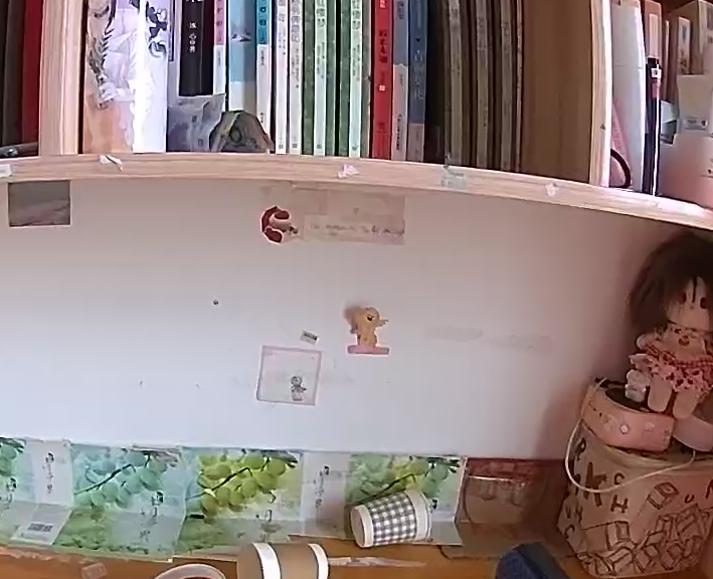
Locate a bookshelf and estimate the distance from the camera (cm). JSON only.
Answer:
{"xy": [288, 173], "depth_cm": 39.9}

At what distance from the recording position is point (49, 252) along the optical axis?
0.67 metres

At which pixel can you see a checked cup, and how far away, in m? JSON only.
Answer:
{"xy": [390, 517], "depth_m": 0.707}

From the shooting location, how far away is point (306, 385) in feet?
2.42

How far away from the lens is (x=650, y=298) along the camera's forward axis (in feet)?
2.41

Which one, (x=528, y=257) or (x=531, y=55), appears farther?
(x=528, y=257)

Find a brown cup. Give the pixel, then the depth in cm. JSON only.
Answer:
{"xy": [283, 572], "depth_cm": 58.1}

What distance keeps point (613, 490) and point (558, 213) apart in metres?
0.34

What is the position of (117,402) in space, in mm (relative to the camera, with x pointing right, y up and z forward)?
(-294, -138, 712)

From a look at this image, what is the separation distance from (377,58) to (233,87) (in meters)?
0.13

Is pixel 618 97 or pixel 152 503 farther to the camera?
pixel 152 503

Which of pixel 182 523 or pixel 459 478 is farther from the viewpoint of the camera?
pixel 459 478

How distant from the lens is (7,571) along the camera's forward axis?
1.855 ft

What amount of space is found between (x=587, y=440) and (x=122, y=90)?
0.66 meters

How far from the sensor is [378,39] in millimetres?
532

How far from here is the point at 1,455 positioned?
70.2 cm

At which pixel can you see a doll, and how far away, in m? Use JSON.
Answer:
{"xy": [681, 358], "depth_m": 0.681}

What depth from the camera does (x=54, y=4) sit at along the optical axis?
0.36 metres

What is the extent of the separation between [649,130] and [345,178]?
257mm

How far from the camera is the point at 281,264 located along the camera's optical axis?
0.71 metres

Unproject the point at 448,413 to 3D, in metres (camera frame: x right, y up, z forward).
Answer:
(0.118, -0.153, 0.765)
